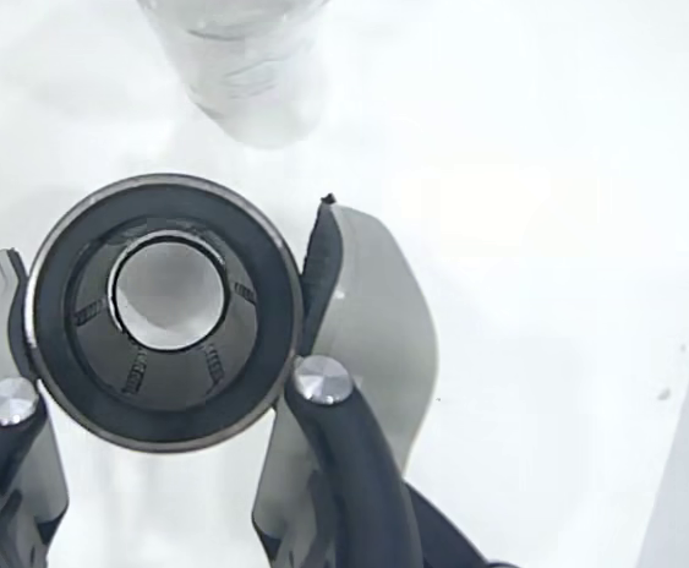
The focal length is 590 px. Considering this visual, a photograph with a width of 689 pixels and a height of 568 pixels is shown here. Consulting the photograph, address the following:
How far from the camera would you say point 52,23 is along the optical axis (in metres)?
0.167

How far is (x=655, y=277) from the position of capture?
20.8 cm

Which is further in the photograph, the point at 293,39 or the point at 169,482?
the point at 169,482

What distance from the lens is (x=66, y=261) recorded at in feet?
0.327

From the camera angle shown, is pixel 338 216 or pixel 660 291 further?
pixel 660 291

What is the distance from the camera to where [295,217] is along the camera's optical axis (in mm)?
188

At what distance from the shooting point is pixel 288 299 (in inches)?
4.22

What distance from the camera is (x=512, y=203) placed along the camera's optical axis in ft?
0.649

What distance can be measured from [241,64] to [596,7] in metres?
0.130

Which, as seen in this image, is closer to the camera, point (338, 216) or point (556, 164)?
point (338, 216)

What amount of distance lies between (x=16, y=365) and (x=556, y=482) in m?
0.182

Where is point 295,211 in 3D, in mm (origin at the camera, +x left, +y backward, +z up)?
(17, -188, 23)

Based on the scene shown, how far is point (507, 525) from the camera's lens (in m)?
0.215

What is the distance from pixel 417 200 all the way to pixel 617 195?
2.42 inches

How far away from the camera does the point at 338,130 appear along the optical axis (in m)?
0.186

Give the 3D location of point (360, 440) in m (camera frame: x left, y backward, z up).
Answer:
(-0.002, -0.087, -0.022)
